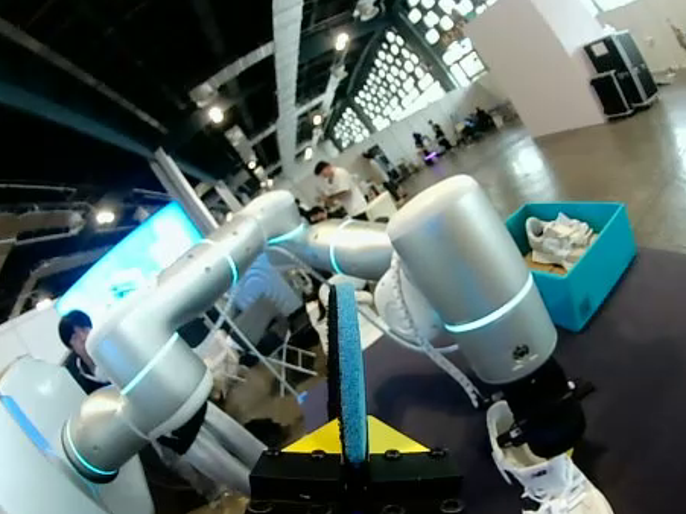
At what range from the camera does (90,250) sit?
16.511 feet

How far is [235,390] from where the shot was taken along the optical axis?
3.929 meters

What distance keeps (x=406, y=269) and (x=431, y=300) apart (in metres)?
0.033

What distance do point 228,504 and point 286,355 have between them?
1663 millimetres

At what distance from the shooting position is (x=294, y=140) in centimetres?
781.1

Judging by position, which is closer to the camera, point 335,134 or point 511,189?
point 511,189

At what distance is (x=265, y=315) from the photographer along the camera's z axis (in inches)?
121.82

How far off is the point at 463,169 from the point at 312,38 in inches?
175.49

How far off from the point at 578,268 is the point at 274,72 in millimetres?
7303

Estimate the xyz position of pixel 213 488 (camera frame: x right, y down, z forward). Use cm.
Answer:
(-108.8, 181.9, 192.7)

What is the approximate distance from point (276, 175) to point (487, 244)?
8.123m

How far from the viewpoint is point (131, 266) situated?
5.215ft

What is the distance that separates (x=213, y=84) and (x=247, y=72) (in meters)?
0.851

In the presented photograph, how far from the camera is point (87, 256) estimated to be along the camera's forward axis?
4941mm

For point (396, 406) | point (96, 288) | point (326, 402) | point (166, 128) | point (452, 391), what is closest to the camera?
point (452, 391)

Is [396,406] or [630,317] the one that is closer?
[630,317]

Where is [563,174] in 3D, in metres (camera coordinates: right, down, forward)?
(2.601, -1.096, 3.100)

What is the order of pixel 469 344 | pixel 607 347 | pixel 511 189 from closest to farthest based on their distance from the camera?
pixel 469 344
pixel 607 347
pixel 511 189

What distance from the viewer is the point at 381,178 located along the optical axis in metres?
7.510

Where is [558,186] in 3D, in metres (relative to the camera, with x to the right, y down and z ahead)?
(2.367, -0.875, 2.925)

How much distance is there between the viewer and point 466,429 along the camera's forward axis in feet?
1.678

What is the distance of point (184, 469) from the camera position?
1904mm

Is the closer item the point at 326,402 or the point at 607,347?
the point at 607,347
